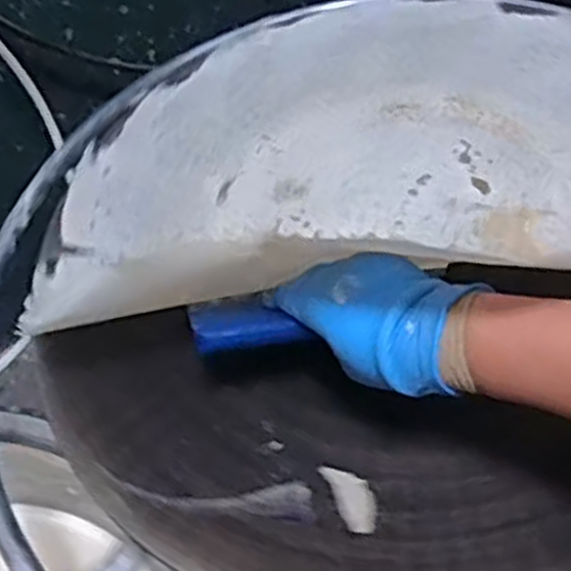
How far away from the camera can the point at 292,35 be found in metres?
0.777

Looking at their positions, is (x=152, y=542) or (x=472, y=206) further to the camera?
(x=472, y=206)

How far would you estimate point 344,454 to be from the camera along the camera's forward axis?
1.763 feet

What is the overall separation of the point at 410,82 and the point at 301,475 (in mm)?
376

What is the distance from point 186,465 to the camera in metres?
0.553

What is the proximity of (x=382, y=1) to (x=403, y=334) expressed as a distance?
46.6 cm

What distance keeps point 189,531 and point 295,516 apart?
66 mm

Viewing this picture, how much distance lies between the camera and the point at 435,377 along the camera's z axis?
1.427ft

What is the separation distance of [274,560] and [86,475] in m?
0.142

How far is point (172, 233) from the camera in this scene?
662 mm

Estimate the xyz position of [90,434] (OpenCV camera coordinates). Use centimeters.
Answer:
(-12.9, 10.1, 57.3)

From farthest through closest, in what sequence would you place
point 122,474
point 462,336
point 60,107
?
point 60,107 > point 122,474 > point 462,336

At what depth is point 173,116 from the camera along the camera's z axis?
2.423ft

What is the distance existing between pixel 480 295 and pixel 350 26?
425 mm

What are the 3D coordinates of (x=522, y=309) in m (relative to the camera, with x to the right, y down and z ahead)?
(0.122, 0.012, 0.409)

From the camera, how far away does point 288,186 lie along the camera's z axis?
0.674m

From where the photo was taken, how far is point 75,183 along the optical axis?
2.312ft

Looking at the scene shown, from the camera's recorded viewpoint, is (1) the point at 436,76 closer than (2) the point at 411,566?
No

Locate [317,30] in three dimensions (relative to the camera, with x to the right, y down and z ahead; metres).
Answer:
(0.033, -0.244, 0.776)

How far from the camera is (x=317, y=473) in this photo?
0.534m

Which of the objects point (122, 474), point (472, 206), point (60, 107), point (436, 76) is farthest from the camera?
point (60, 107)

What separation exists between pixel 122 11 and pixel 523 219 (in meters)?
0.640

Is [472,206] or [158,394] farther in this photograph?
[472,206]
